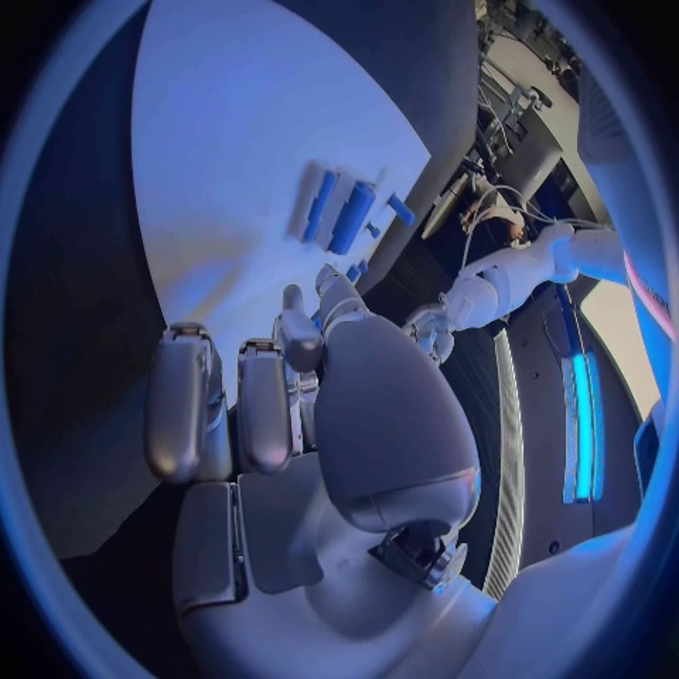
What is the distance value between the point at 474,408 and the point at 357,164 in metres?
2.132

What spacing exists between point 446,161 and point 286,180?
461mm

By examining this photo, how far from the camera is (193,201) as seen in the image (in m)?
0.069

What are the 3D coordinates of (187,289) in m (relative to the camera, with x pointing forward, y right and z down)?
(0.098, -0.094, -0.025)

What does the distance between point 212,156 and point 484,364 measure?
2891 millimetres

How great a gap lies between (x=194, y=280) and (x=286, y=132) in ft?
0.298

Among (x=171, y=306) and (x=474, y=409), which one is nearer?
(x=171, y=306)

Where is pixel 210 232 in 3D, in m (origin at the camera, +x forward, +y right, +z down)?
(0.089, -0.071, -0.048)

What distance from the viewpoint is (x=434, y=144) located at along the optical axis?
0.233m

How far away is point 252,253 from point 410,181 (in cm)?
28.6

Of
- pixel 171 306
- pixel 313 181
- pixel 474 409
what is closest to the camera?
pixel 171 306

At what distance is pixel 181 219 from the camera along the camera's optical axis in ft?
0.228

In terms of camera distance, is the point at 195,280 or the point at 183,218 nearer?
the point at 183,218

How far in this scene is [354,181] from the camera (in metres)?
0.131

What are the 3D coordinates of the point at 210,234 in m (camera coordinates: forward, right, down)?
(0.090, -0.071, -0.048)

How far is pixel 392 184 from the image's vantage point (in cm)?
22.3

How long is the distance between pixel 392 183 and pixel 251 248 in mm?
206

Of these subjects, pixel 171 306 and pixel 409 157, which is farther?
pixel 409 157

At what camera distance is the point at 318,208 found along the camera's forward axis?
12.9 cm

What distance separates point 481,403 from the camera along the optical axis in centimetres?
168.1

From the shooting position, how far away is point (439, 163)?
1.024 ft

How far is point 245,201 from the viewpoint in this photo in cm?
9.5

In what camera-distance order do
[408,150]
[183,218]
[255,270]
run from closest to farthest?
1. [183,218]
2. [255,270]
3. [408,150]
